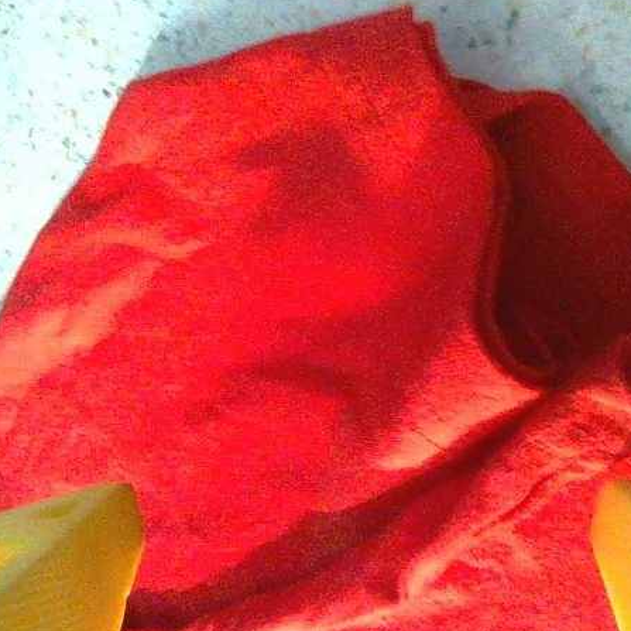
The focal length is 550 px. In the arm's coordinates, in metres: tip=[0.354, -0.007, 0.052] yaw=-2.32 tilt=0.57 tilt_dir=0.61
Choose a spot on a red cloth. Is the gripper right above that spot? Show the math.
Red cloth: at (350, 299)
Where the gripper would land: (458, 407)
Gap right in the image ≈ -0.025 m
Gap up in the image ≈ 0.023 m
Image right, in the arm's axes = (cos(yaw), sin(yaw)) = (cos(-2.32), sin(-2.32)) = (-0.681, -0.732)
Image up, in the arm's axes = (-sin(yaw), cos(yaw)) = (0.732, -0.681)
Move = gap right × image right + gap up × image up = -0.025 × (-0.681, -0.732) + 0.023 × (0.732, -0.681) = (0.034, 0.003) m
Target = tip + move = (0.354, -0.007) + (0.034, 0.003) = (0.388, -0.004) m
Length of the move = √(0.034² + 0.003²) = 0.034 m
Lined up (within 0.02 m)? 0.034 ≥ 0.02, so no
